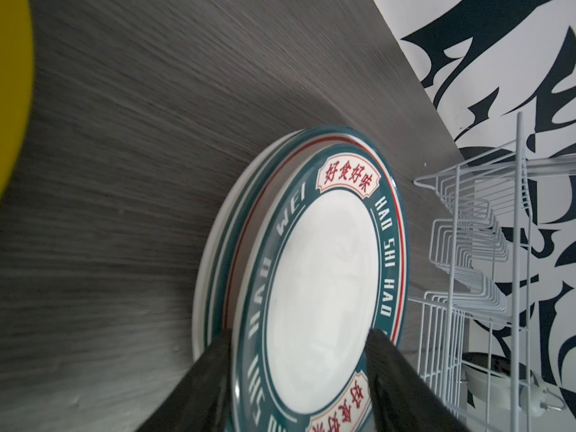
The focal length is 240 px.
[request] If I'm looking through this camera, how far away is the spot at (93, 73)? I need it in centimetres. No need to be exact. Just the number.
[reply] 10
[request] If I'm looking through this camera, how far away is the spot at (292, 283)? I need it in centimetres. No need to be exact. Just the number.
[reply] 15
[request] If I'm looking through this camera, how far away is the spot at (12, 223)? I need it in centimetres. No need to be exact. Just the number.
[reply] 9
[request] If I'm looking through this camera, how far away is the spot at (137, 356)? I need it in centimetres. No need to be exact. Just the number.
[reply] 11
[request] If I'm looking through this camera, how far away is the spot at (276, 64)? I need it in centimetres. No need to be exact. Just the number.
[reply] 16
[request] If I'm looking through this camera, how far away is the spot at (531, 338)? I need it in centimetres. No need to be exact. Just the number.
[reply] 56
